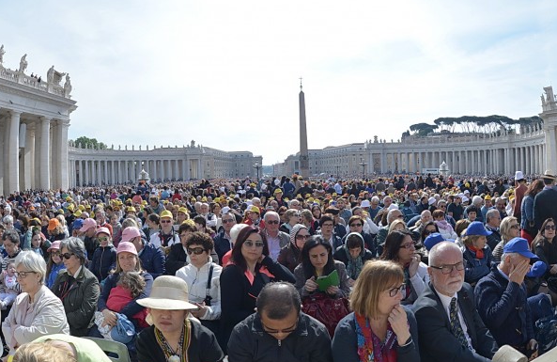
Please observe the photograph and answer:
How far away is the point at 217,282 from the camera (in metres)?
5.09

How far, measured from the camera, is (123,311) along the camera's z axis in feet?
16.1

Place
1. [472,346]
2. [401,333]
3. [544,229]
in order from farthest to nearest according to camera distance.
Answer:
[544,229] > [472,346] > [401,333]

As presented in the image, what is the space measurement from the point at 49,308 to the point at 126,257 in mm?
1190

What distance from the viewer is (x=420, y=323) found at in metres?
3.20

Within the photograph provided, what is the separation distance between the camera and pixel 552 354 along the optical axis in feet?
8.04

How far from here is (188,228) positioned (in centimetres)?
781

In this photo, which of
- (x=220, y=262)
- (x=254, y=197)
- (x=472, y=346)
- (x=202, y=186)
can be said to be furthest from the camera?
(x=202, y=186)

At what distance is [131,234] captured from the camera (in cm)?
685

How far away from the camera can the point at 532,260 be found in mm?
6515

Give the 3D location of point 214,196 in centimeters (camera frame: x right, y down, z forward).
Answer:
(-285, 68, 2053)

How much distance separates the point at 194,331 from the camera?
3.29 meters

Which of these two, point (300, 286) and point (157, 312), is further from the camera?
point (300, 286)

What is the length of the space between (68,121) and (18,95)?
659cm

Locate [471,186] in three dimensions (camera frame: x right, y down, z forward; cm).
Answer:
(1001, 30, 2366)

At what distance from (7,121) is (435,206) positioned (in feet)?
101

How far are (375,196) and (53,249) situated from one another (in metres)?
9.81

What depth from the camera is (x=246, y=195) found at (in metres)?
19.2

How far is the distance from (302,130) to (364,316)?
34.4 m

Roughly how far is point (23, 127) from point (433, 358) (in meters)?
36.9

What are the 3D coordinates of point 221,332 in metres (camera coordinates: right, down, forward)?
(-0.58, 1.54, 4.68)

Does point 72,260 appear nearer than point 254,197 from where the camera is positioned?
Yes

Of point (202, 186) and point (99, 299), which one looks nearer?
point (99, 299)
